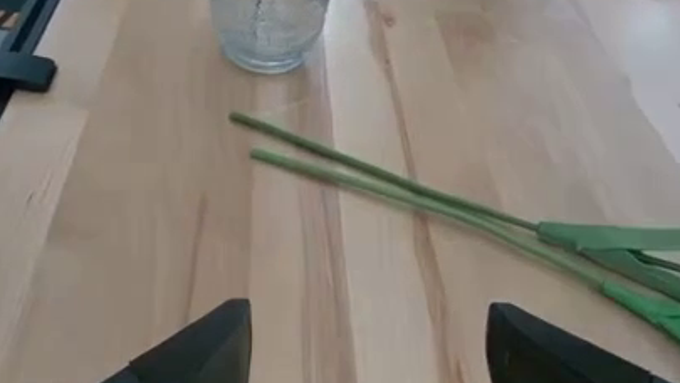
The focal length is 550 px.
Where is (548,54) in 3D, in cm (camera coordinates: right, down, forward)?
(16.3, -10.7, 43.9)

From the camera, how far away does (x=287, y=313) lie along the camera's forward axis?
241 millimetres

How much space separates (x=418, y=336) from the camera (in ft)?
0.802

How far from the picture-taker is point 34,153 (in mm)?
278

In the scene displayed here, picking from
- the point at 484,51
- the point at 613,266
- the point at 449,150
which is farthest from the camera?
the point at 484,51

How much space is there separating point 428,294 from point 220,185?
0.396 feet

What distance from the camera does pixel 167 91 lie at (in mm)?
329

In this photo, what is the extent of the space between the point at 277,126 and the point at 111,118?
0.309 ft

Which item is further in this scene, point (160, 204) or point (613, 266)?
point (613, 266)

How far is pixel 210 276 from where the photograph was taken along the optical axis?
0.247 metres

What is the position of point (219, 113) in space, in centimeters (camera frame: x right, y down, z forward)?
(-7.2, -4.6, 32.4)

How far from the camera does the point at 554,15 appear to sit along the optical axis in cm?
48.7

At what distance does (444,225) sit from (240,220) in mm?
108

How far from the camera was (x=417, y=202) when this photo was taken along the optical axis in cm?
30.1

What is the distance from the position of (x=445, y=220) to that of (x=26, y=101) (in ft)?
0.800

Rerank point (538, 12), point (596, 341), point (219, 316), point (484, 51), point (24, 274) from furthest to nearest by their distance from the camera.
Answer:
point (538, 12)
point (484, 51)
point (596, 341)
point (24, 274)
point (219, 316)

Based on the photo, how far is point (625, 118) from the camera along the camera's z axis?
1.303 feet

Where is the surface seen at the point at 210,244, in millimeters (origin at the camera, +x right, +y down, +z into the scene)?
(-62, 26, 259)

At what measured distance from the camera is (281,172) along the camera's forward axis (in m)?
0.300

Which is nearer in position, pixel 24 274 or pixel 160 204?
pixel 24 274

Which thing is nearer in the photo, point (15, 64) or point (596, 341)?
point (596, 341)

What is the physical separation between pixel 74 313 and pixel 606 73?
409 mm

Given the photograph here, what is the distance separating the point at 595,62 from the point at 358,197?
26.2 centimetres
